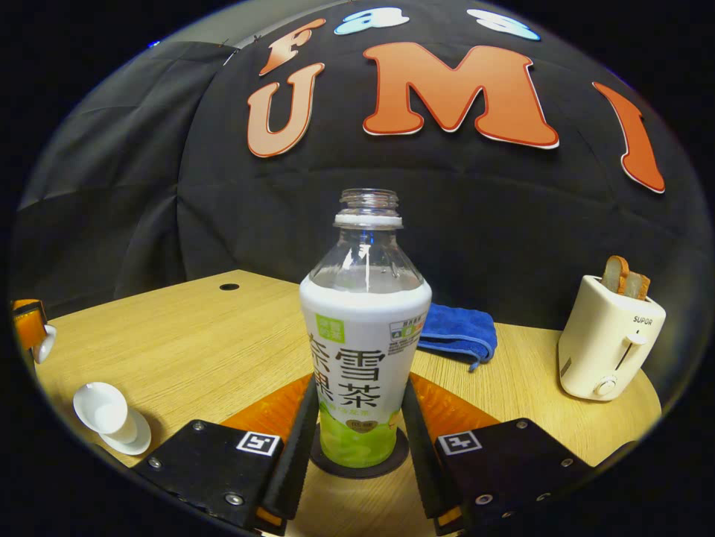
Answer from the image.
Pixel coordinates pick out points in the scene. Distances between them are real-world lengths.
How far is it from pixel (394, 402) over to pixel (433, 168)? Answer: 0.380 m
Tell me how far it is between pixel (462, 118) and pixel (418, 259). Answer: 0.299 m
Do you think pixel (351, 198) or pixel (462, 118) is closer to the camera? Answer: pixel (351, 198)
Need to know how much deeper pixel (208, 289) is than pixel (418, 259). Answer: 0.115 m
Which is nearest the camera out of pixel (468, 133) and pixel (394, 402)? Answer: pixel (394, 402)
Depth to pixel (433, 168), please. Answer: 0.353 m
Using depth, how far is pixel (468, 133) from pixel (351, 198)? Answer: 0.349 m
